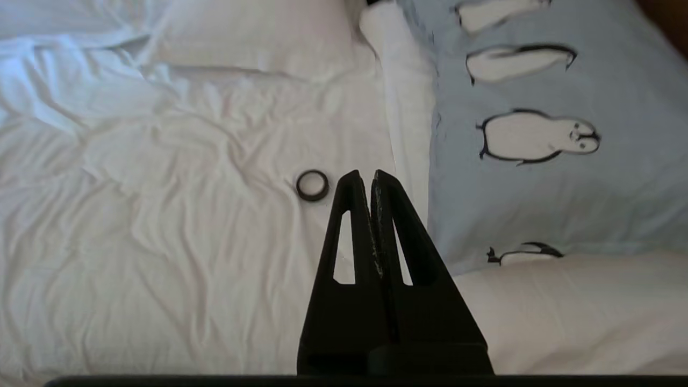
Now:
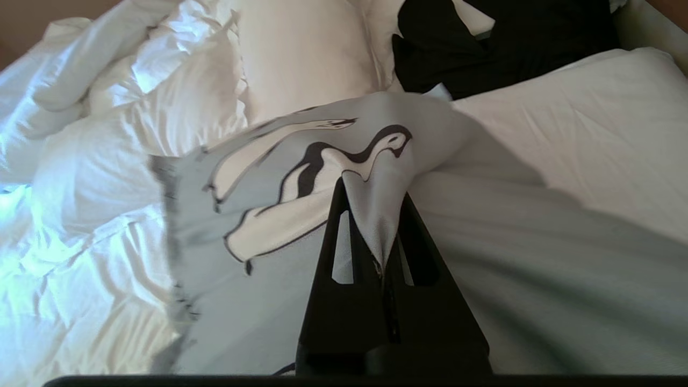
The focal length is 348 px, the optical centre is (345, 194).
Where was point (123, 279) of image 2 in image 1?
[21, 100]
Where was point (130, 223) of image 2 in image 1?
[35, 49]
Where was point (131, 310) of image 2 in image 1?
[30, 129]
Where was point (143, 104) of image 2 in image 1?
out of view
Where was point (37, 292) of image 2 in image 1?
out of view
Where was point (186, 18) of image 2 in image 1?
out of view
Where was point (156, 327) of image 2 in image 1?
[63, 147]
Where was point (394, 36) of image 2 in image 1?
out of view
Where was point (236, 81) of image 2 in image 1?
out of view
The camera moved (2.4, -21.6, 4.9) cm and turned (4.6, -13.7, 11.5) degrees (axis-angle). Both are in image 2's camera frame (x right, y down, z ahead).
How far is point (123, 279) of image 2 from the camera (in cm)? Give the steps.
Match in image 1: (21, 100)
Lens distortion: small
Without the rotation = (21, 100) rotated by (-4.6, 13.7, -11.5) degrees = (145, 189)
Disparity in y = 189 - 279 = -90 px
Pixels from centre = 189 - 194 = -5 px
Depth = (focal length * move down - pixels from centre * move ahead) / disparity = (348 * (-21.6) - (-5) * 4.9) / (-90) = (-7516.8 - (-24.5)) / (-90) = -7492.3 / (-90) = 83.2 cm
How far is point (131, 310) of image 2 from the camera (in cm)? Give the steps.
Match in image 1: (30, 129)
Lens distortion: small
Without the rotation = (30, 129) rotated by (-4.6, 13.7, -11.5) degrees = (154, 211)
Disparity in y = 211 - 310 = -99 px
Pixels from centre = 211 - 194 = 17 px
Depth = (focal length * move down - pixels from centre * move ahead) / disparity = (348 * (-21.6) - 17 * 4.9) / (-99) = (-7516.8 - 83.3) / (-99) = -7600.1 / (-99) = 76.8 cm
